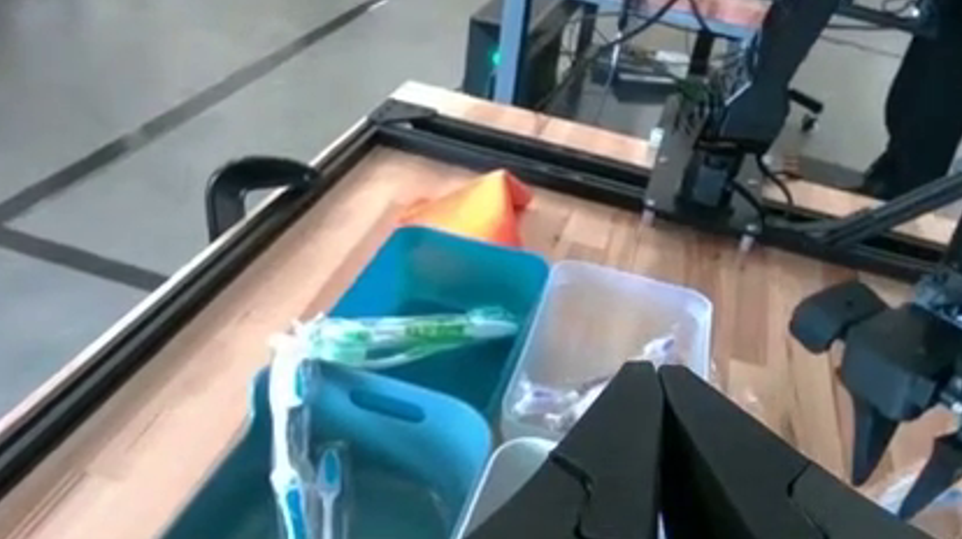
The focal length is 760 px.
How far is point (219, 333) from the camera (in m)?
0.559
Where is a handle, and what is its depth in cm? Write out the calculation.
Pixel: (252, 173)
Edge pixels: (205, 210), (295, 160)
Size in the image = sqrt((295 - 205)**2 + (210 - 160)**2) = 103 px
Actual size ~ 9.1 cm
Depth = focal length * actual size / size in the image = 760 * 9.1 / 103 = 67.1 cm
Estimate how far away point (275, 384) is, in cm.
42.1
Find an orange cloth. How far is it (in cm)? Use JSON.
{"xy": [475, 212], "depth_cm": 64.8}
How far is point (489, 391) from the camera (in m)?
0.550
